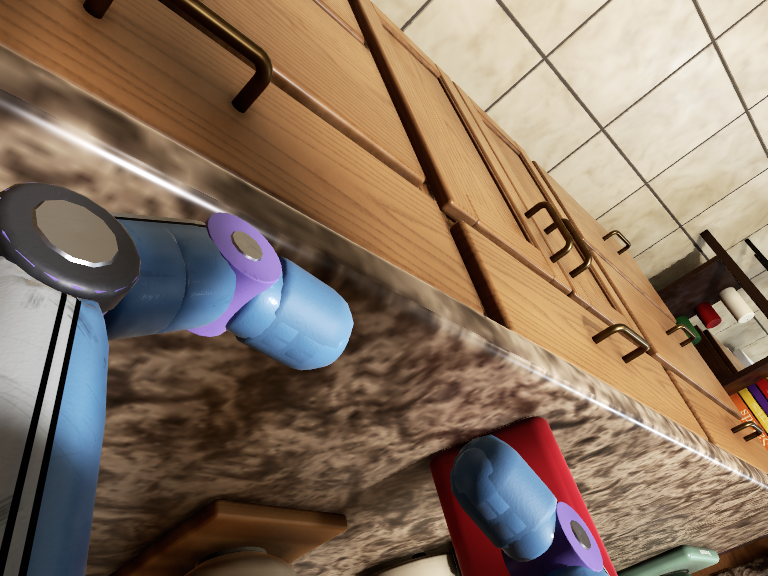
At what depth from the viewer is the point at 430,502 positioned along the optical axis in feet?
1.986

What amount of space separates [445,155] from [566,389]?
337mm

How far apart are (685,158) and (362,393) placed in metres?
1.600

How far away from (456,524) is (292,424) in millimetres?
165

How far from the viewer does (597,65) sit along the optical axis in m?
1.354

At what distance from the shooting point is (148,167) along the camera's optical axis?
0.236 m

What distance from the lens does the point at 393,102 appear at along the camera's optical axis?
73.7 centimetres

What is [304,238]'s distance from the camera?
29.2 centimetres

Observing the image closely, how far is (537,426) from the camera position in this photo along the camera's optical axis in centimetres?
48.8

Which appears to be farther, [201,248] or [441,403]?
[441,403]

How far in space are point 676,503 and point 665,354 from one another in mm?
281

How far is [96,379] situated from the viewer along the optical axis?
7.4 cm

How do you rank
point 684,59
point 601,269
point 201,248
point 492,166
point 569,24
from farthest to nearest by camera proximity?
point 684,59 > point 569,24 > point 601,269 > point 492,166 > point 201,248

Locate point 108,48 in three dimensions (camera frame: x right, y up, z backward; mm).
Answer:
(-137, 119, -291)

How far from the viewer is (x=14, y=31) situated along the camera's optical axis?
0.804 feet

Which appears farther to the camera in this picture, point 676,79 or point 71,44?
point 676,79

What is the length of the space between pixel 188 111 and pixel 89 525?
0.284m

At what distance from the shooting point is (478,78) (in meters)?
1.305

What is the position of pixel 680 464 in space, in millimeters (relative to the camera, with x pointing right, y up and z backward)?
(364, -217, -716)

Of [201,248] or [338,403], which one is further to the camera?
[338,403]

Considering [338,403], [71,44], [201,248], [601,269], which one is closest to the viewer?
[201,248]

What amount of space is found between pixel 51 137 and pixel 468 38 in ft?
3.794

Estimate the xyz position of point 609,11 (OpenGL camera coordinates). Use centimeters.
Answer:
(48.5, 59.5, -125.6)
